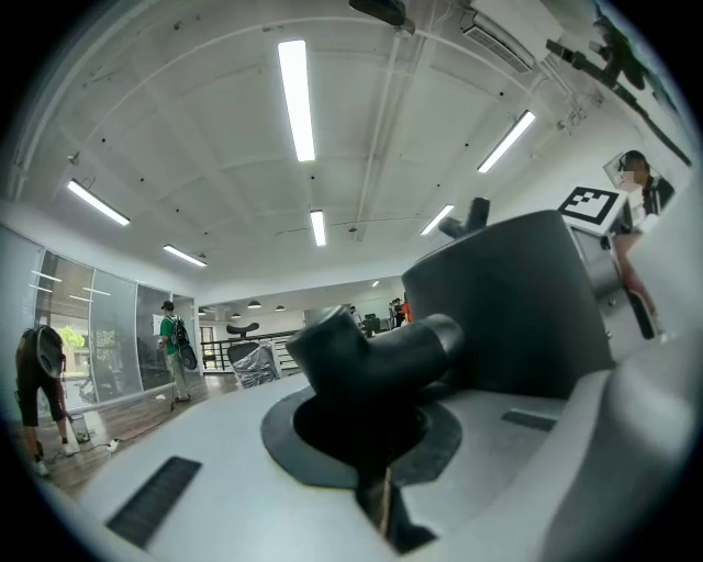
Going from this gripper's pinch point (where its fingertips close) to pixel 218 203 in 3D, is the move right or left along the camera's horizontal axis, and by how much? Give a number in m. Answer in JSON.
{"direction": "left", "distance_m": 2.843}

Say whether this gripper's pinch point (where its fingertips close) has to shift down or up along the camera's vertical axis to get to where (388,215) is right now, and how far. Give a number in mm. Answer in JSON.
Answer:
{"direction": "up", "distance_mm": 1718}

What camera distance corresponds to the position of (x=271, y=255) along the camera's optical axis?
4611 mm

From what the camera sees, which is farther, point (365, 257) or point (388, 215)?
point (365, 257)

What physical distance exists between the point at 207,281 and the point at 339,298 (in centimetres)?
452.2

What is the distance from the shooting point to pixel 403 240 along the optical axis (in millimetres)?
5156

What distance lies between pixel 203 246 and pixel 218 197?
199.5 centimetres

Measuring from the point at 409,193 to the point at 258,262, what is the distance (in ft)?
14.59

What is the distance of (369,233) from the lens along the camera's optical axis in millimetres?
4674

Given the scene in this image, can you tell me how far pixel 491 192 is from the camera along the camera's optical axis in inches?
122.72

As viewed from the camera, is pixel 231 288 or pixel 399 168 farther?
pixel 231 288

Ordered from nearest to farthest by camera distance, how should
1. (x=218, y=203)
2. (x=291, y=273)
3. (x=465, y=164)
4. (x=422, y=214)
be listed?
(x=465, y=164)
(x=218, y=203)
(x=422, y=214)
(x=291, y=273)

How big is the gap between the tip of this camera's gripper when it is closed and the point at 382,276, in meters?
4.82

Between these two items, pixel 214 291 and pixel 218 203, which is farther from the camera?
pixel 214 291

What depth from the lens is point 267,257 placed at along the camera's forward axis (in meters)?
4.59

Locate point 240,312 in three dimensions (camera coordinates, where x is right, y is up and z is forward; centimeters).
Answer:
(-428.6, -120.3, 556.8)

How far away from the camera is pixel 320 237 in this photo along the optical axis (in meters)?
3.35

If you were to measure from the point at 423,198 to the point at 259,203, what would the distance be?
3.66 m

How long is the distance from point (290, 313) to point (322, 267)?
2299 mm

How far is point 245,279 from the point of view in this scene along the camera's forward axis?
14.515 ft

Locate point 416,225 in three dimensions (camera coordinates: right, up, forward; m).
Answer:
(1.878, 1.613, 4.486)

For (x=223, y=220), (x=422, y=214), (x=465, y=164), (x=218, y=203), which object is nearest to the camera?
(x=465, y=164)

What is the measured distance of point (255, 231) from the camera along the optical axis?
3.79 metres

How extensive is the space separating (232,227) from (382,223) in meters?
3.92

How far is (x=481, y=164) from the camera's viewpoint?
1843 mm

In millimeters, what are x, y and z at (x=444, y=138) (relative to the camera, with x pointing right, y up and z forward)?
(1495, 2313, 1978)

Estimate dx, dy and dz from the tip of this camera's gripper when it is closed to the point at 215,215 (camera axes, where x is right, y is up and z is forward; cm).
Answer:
(-313.2, 155.5, 290.5)
